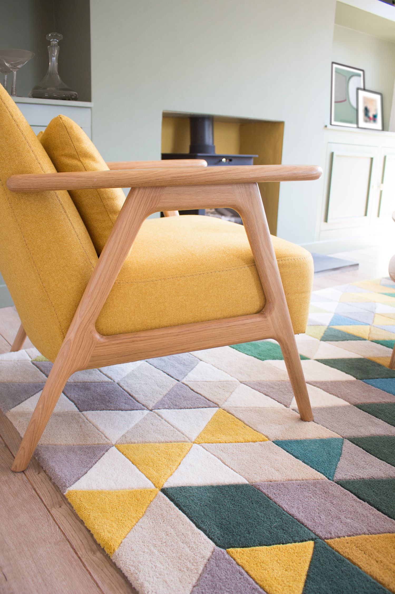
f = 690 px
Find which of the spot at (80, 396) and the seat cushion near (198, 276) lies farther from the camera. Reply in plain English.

Of the spot at (80, 396) and the seat cushion near (198, 276), the one sitting further away is the spot at (80, 396).

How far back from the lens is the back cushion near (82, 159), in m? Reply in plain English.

The distance from the camera to the back cushion near (82, 159) is 1.67 m.

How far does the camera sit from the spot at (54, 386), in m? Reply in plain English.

The picture puts the spot at (54, 386) at a depth of 1.62 m.

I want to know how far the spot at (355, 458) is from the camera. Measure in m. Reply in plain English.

The distance from the camera to the spot at (355, 458) is 1.72 m.

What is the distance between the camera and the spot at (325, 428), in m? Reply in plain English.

From the viewpoint of this photo, the spot at (325, 428) is 1.85 m away.

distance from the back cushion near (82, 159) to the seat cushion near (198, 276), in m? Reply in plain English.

The real-world distance between the back cushion near (82, 159) and the seat cushion near (198, 276) is approximately 0.40 m.

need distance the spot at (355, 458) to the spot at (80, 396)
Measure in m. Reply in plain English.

The distance from the spot at (355, 458) to the spot at (80, 396) is 0.80 m.

